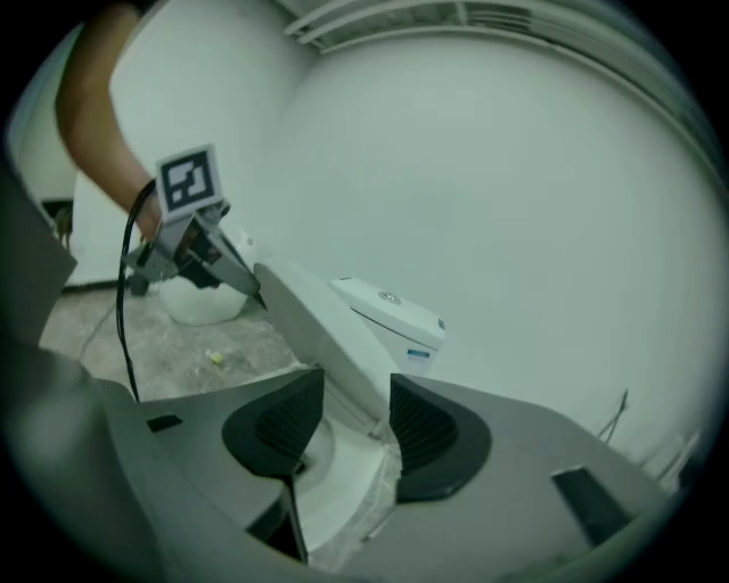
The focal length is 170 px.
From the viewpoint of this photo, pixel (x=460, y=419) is 5 centimetres away.
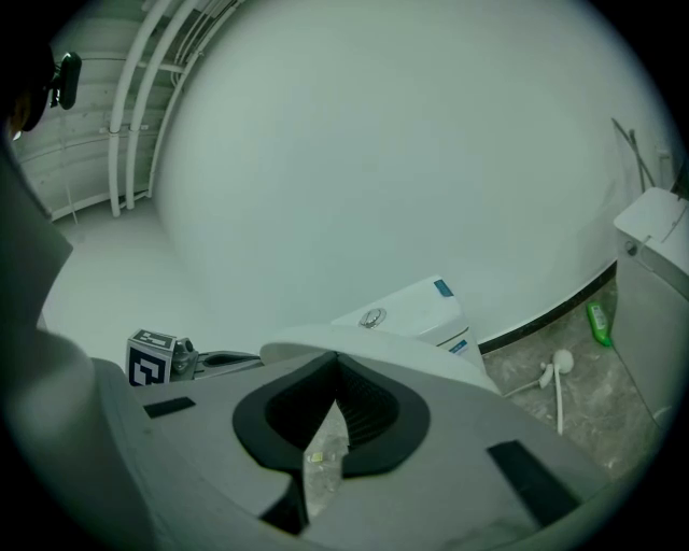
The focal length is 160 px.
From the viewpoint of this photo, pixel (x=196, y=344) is 110 centimetres away.
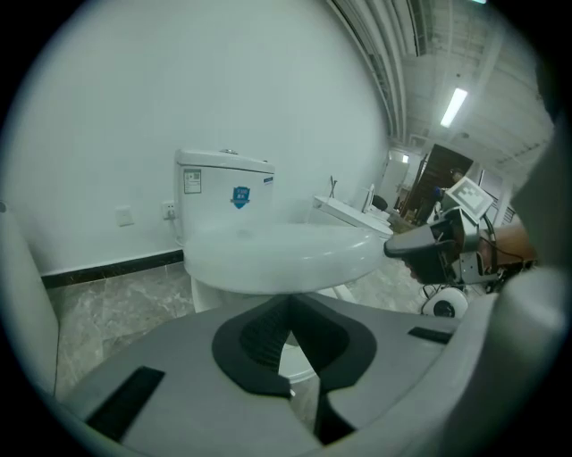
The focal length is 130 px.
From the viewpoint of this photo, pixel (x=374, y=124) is 180 centimetres away.
